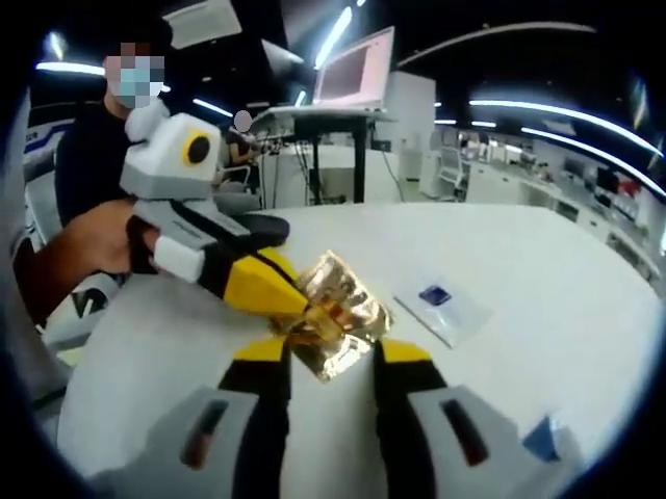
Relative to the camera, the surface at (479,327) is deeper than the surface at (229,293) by 21 mm.
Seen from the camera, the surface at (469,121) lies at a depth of 3701 mm.
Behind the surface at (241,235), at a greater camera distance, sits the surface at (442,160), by 2654 mm.
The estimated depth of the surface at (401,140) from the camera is 3789 mm.
